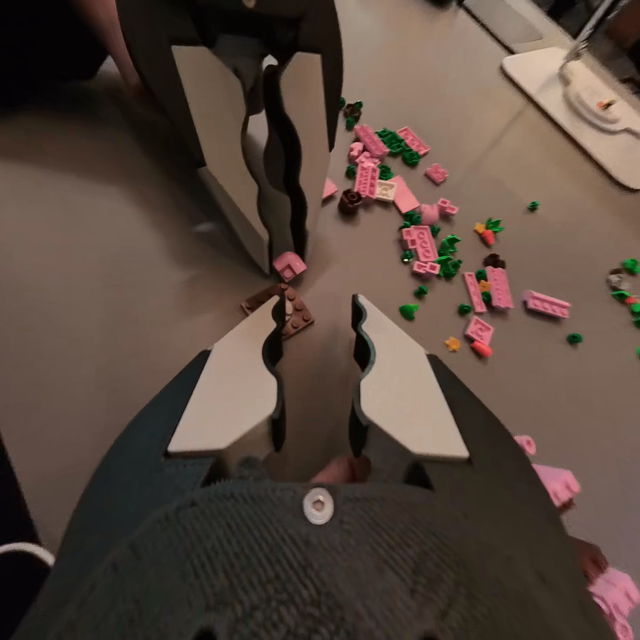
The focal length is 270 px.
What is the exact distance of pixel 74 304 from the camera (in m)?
0.14

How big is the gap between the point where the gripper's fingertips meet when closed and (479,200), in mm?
190

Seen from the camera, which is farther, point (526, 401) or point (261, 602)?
point (526, 401)

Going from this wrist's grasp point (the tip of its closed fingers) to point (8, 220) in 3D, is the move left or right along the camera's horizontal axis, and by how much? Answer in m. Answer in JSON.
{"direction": "left", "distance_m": 0.172}

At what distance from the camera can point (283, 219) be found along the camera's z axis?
188 mm

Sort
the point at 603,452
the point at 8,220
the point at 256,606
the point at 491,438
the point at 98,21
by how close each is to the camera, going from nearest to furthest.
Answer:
the point at 256,606, the point at 491,438, the point at 98,21, the point at 8,220, the point at 603,452

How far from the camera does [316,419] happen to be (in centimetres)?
14.7

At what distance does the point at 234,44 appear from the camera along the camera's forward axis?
0.407 feet

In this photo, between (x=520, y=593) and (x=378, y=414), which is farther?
(x=378, y=414)

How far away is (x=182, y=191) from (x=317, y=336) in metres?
0.13

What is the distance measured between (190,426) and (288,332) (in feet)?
0.30

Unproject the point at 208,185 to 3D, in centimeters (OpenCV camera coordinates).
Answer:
(-5.4, -6.5, 13.1)

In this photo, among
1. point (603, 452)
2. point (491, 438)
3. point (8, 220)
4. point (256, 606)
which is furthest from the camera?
point (603, 452)

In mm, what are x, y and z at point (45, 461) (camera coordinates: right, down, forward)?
(-120, 62, 117)

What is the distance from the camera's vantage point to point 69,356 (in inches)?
5.21

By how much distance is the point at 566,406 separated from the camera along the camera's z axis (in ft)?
0.60

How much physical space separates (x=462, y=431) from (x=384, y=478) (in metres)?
0.02

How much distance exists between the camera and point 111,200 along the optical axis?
16.5 centimetres

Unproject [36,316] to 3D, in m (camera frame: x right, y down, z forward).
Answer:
(-0.143, -0.002, 0.135)

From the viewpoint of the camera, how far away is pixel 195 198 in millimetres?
178

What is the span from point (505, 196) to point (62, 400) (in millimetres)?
353

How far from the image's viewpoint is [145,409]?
7.2cm

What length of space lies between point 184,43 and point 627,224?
0.41 m

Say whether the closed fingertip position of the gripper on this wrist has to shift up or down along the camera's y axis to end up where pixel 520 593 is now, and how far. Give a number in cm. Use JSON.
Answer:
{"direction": "down", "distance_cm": 5.5}

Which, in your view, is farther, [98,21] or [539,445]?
[539,445]

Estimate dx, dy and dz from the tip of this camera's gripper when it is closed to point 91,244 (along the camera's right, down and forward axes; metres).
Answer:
(-0.131, -0.029, 0.001)

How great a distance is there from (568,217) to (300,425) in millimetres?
315
